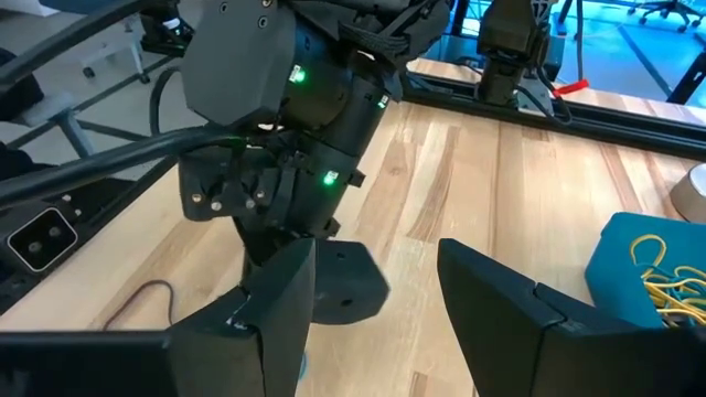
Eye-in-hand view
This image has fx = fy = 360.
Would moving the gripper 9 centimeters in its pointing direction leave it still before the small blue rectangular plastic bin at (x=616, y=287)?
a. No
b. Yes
b.
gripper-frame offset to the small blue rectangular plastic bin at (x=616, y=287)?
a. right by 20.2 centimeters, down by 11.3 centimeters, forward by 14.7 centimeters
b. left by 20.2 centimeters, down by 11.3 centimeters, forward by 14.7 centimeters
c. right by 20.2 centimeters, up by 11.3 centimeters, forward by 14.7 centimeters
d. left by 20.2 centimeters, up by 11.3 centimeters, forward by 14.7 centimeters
a.
